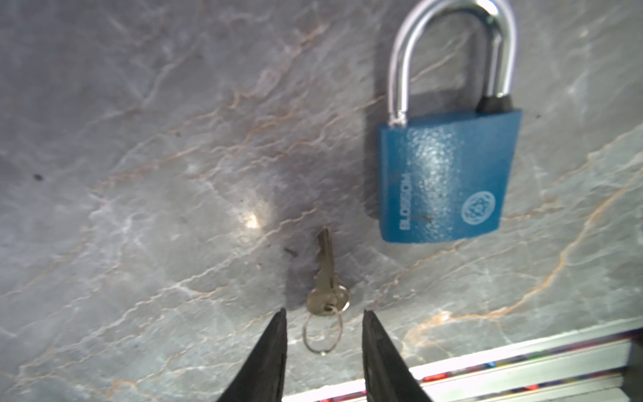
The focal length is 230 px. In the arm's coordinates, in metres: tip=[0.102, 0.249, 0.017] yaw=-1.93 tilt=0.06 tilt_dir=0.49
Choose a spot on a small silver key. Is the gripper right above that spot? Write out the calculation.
Small silver key: at (327, 275)
Going straight down, the gripper lands at: (322, 311)
Error right in the image ≈ 0.002 m
Error up in the image ≈ 0.019 m
Image right, in the arm's axes = (cos(yaw), sin(yaw)) = (cos(-1.93), sin(-1.93)) = (-0.352, -0.936)
Image up, in the arm's axes = (-sin(yaw), cos(yaw)) = (0.936, -0.352)
Move = error right * image right + error up * image up = 0.002 * (-0.352, -0.936) + 0.019 * (0.936, -0.352) = (0.017, -0.009) m
New position = tip + move = (0.102, 0.249) + (0.017, -0.009) = (0.119, 0.240) m
Distance to move = sqrt(0.017^2 + (-0.009)^2) = 0.019 m
Lined up (within 0.02 m)? 0.019 < 0.02, so yes
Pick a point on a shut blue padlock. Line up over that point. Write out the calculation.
Shut blue padlock: at (449, 181)
Going straight down, the gripper lands at: (322, 311)
Error right in the image ≈ 0.036 m
Error up in the image ≈ 0.061 m
Image right, in the arm's axes = (cos(yaw), sin(yaw)) = (cos(-1.93), sin(-1.93)) = (-0.352, -0.936)
Image up, in the arm's axes = (-sin(yaw), cos(yaw)) = (0.936, -0.352)
Move = error right * image right + error up * image up = 0.036 * (-0.352, -0.936) + 0.061 * (0.936, -0.352) = (0.044, -0.055) m
New position = tip + move = (0.102, 0.249) + (0.044, -0.055) = (0.146, 0.194) m
Distance to move = sqrt(0.044^2 + (-0.055)^2) = 0.070 m
Lined up to begin with (within 0.02 m)? 0.070 >= 0.02, so no
